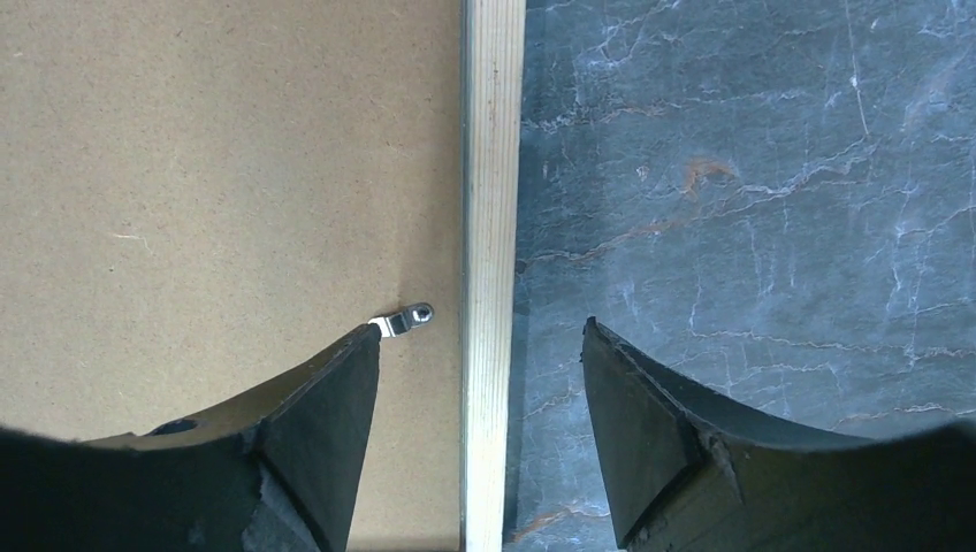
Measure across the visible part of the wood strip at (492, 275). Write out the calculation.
True size ~ 1.7 cm
Edge pixels: (464, 274), (514, 276)
Apparent size = sqrt((514 - 464)**2 + (276 - 274)**2) = 50 px
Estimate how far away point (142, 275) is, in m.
0.162
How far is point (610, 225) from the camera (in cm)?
17.4
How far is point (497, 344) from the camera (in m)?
0.175
